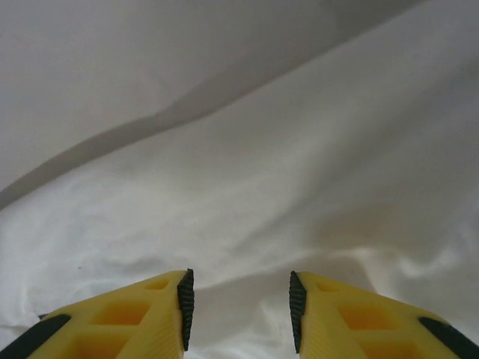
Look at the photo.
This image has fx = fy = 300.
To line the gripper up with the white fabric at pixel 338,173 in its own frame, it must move 28 mm up.
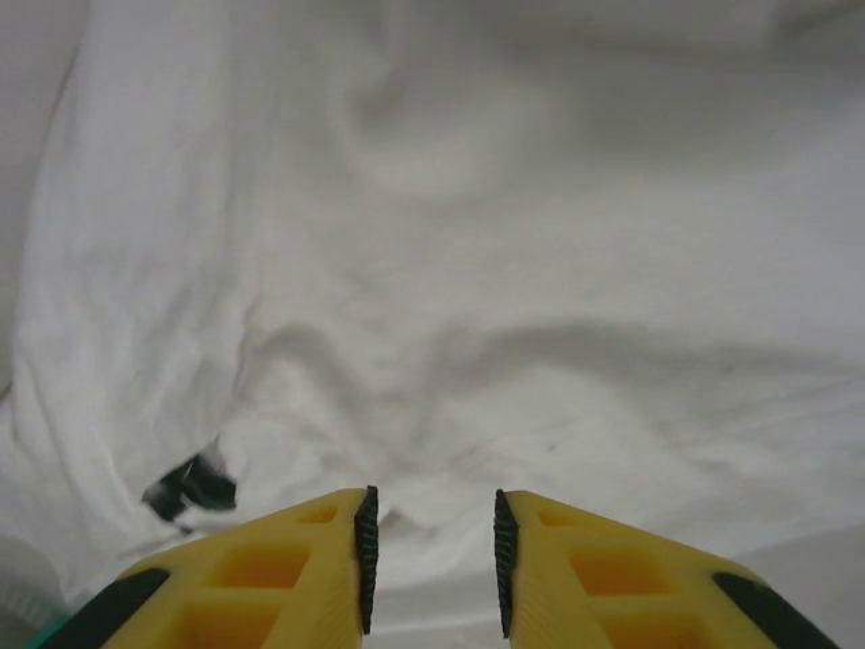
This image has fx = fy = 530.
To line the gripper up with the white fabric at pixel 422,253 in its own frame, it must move 22 mm up.
